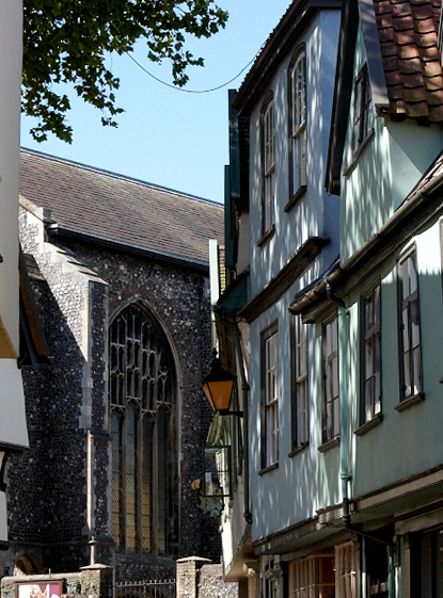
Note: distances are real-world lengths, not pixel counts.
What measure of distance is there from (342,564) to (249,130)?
763 cm

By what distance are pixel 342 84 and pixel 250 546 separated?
9047 millimetres

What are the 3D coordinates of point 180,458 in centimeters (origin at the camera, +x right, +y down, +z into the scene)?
(-139, 548, 5474)

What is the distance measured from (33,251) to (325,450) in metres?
33.8

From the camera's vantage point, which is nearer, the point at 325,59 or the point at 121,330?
the point at 325,59

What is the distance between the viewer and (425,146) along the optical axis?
1665 centimetres

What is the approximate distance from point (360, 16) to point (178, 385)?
38.0m

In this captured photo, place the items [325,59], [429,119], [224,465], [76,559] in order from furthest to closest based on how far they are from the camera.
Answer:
[76,559] > [224,465] > [325,59] > [429,119]

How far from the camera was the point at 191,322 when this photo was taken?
55818 millimetres

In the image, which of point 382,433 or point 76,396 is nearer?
point 382,433

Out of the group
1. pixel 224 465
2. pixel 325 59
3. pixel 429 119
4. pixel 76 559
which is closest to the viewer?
pixel 429 119

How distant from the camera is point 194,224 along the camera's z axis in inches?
2471

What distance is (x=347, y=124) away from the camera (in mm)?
18943

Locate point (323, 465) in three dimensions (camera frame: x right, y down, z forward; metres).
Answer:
(1.25, 2.03, 19.55)

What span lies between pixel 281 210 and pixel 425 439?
7.66 metres

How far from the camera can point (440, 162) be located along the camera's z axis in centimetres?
1620

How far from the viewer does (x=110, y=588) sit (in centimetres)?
3960

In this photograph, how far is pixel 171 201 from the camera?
65012 millimetres

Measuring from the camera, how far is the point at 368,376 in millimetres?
17790

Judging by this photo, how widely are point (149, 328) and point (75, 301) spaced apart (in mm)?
5242

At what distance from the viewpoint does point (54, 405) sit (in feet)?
167

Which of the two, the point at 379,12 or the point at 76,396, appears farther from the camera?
the point at 76,396

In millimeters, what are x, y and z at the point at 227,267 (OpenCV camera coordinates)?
(120, -601, 30230)
